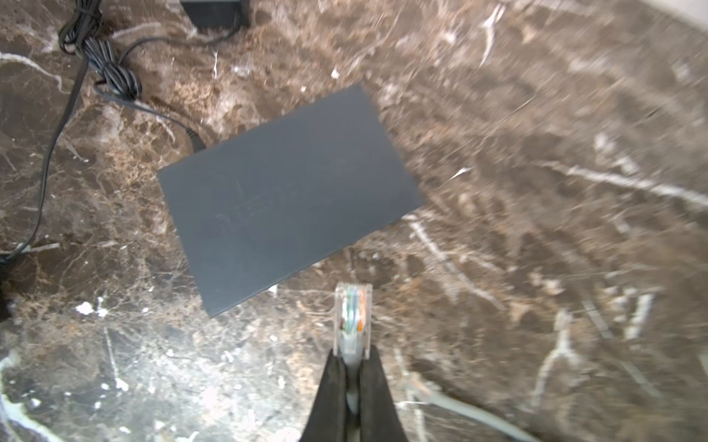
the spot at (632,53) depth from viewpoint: 245 mm
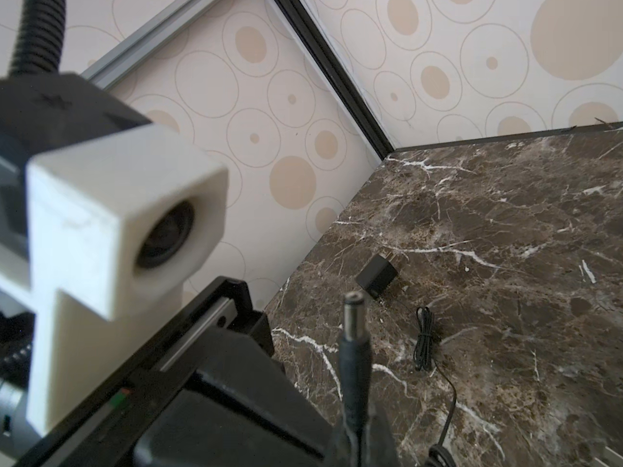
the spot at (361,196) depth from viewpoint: 669 mm
